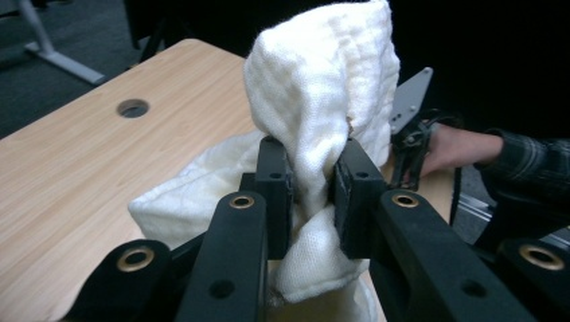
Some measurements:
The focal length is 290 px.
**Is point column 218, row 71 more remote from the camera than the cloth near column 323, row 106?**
Yes

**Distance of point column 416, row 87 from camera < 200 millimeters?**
No

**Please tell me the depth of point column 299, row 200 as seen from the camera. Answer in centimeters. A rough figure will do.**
About 10 centimeters

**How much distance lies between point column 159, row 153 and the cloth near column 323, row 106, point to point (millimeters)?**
About 384 millimeters

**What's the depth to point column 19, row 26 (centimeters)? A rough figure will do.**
About 172 centimeters

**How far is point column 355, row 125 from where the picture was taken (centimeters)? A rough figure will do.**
About 11 centimeters

